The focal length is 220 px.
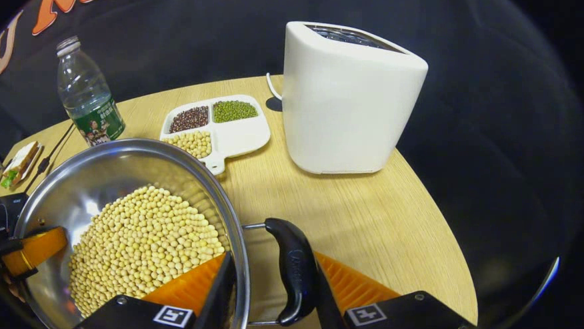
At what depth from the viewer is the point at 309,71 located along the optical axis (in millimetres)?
160

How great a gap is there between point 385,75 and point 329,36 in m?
0.158

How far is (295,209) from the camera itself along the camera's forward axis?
0.668 ft

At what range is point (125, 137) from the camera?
0.214 meters

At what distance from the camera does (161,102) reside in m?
0.368

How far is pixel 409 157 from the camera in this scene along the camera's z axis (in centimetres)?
61.8

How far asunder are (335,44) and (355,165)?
0.138 m

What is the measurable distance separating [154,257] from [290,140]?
192 millimetres

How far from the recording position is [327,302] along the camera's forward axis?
84 mm

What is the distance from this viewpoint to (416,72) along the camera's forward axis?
0.482ft

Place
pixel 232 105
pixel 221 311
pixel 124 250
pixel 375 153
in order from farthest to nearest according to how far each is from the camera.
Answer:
pixel 232 105, pixel 375 153, pixel 124 250, pixel 221 311

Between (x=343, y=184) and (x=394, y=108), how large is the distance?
10.7cm

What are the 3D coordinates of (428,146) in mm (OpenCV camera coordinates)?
(426, -62, 560)

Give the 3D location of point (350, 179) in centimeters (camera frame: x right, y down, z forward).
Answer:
(6.7, 2.0, 23.7)

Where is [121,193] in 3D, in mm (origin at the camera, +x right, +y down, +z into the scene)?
(-182, 35, 172)

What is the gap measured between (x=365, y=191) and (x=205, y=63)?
0.480 metres

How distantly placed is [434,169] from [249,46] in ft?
2.157

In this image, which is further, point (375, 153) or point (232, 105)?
point (232, 105)

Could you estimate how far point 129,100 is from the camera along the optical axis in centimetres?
39.1

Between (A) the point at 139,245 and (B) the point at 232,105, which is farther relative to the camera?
(B) the point at 232,105

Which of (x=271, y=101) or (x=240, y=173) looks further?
(x=271, y=101)

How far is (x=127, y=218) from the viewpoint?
0.518 feet

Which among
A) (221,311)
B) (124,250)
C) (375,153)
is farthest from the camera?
(375,153)
